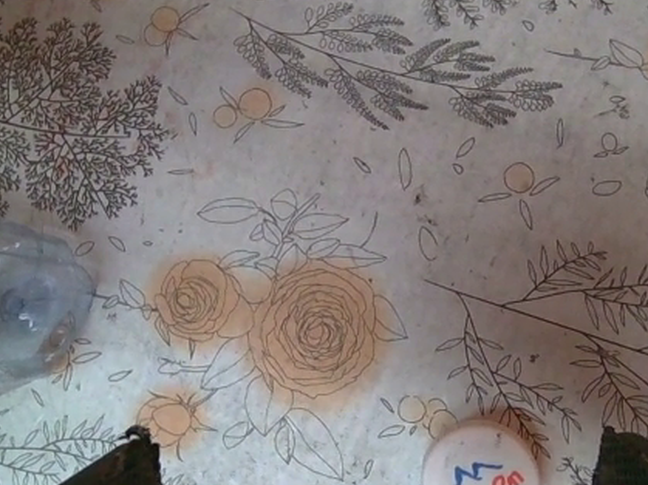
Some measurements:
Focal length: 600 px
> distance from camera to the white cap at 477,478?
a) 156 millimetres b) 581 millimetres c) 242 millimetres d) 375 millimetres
a
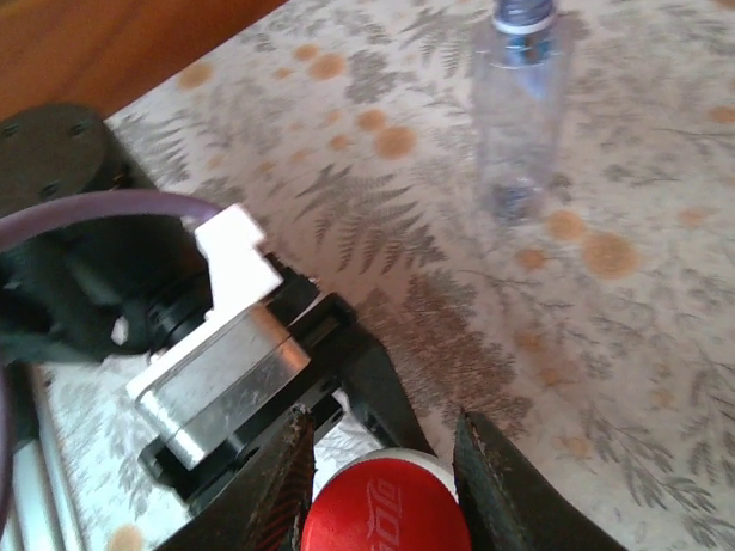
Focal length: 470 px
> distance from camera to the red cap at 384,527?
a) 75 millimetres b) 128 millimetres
a
